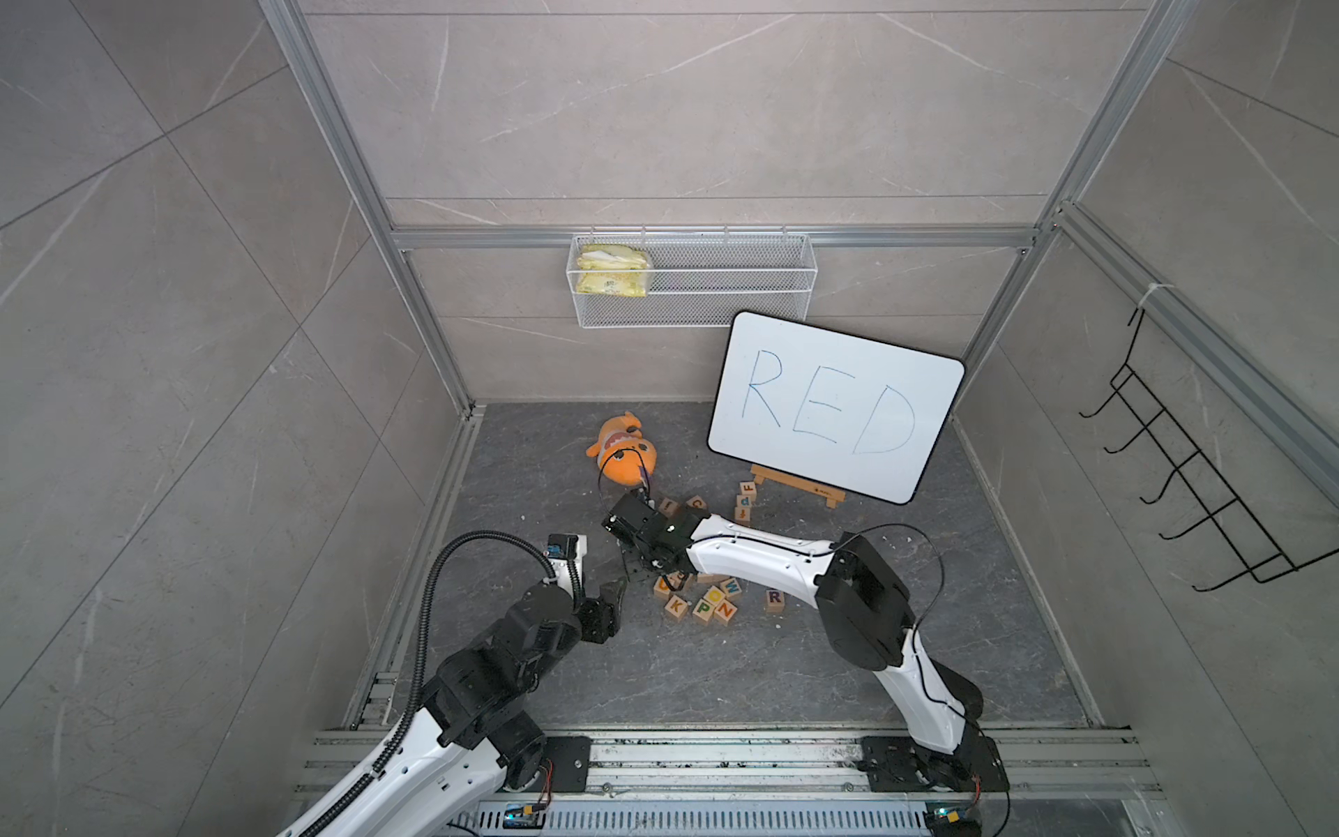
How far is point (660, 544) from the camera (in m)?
0.652
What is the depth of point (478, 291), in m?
1.041
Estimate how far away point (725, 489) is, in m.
1.071
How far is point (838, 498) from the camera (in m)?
1.009
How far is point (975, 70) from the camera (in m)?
0.757
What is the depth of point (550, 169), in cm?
86.2
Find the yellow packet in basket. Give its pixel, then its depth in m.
(618, 271), 0.894 m
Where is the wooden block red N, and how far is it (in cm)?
(725, 611), 87.5 cm
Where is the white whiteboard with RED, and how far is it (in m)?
(794, 399), 0.973 m
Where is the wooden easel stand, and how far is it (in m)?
(833, 496), 1.010 m
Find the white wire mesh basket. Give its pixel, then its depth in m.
(643, 277), 0.894 m
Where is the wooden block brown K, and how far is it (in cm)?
(676, 605), 88.1 cm
